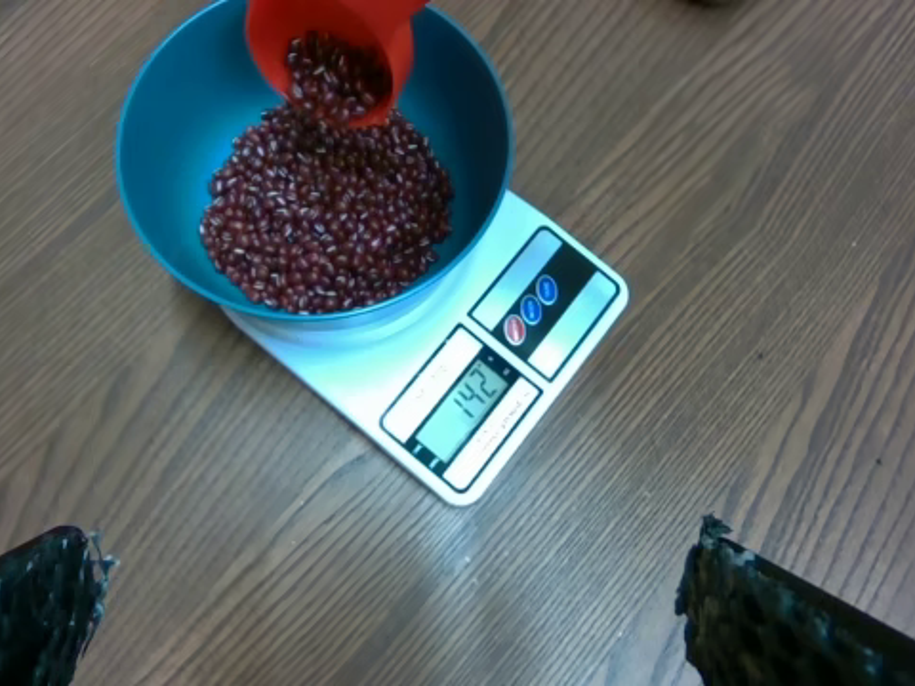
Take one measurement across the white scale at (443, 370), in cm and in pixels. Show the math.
True size ≈ 15.0 cm
Opposite edges: (344, 413), (523, 201)
Size in pixels = √((523 − 344)² + (413 − 201)²) = 277 px
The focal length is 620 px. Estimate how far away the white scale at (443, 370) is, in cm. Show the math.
Distance = focal length × true size ÷ size in pixels = 620 × 15.0 ÷ 277 = 33.6 cm
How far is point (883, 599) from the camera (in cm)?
30.0
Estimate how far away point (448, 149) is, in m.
0.32
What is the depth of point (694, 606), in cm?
9.5
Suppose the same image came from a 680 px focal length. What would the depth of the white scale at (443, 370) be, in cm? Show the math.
Distance = focal length × true size ÷ size in pixels = 680 × 15.0 ÷ 277 = 36.8 cm
